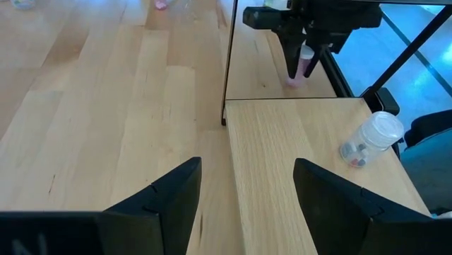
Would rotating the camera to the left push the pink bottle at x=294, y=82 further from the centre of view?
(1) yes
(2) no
(1)
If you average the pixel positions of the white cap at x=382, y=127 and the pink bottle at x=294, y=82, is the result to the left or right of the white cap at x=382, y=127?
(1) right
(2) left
(2)
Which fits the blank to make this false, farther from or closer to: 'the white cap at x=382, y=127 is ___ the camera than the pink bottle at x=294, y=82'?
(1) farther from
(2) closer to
(1)
